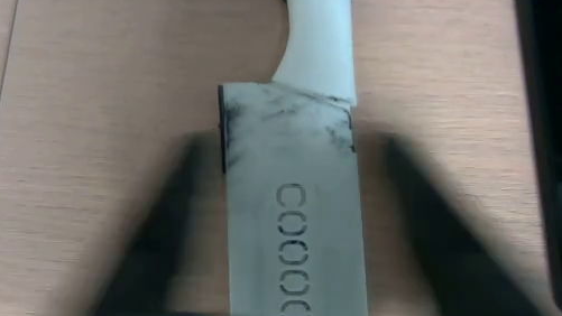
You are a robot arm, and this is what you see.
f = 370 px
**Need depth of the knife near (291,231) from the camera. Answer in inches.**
About 4.7 in

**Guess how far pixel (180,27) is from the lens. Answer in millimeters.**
About 163 mm

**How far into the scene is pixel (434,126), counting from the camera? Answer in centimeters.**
About 15.9 cm

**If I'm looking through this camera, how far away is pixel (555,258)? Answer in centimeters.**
About 14.9 cm

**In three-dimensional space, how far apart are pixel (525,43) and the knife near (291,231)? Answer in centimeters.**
About 14.3 cm

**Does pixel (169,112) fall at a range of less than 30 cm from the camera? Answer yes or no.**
Yes

